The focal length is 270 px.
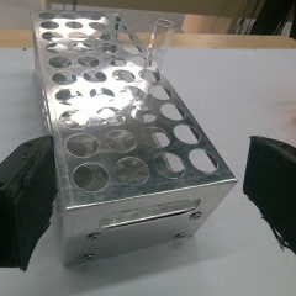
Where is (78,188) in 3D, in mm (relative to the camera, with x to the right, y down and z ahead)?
(-36, 21, 134)

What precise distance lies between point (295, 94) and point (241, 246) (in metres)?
0.293

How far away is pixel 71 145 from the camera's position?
0.501 feet

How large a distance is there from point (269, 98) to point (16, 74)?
0.340m

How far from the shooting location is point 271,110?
1.225ft

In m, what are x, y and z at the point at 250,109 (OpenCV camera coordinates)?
(0.134, -0.051, 0.364)

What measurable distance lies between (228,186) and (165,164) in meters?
0.041

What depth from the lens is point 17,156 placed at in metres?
0.077

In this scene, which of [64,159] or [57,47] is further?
[57,47]

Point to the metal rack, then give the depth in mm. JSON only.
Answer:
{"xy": [121, 148], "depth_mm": 160}

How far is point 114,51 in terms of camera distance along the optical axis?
243 mm

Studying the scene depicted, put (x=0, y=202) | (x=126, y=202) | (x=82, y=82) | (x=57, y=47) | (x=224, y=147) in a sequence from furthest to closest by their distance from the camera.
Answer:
(x=224, y=147) → (x=57, y=47) → (x=82, y=82) → (x=126, y=202) → (x=0, y=202)

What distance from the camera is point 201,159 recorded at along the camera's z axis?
0.175 metres

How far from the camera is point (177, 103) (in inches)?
8.15

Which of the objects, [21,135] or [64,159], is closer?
[64,159]

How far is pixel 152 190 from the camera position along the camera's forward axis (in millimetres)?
144

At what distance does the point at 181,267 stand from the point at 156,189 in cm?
8.2

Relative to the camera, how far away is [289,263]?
21.9 centimetres
